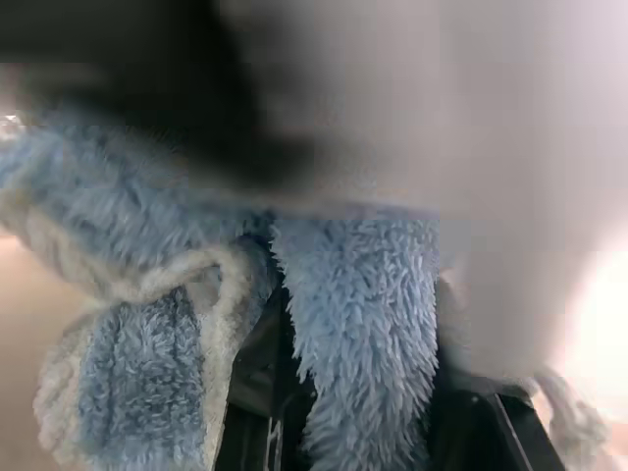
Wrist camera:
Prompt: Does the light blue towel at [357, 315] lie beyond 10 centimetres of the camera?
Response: No.

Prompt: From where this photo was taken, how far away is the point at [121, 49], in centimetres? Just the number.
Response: 7.9

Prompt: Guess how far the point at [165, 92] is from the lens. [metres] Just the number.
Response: 0.082

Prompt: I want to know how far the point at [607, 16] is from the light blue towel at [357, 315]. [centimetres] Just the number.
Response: 8.6

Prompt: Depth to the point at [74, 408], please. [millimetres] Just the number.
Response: 88

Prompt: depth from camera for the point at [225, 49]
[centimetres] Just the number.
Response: 8.1

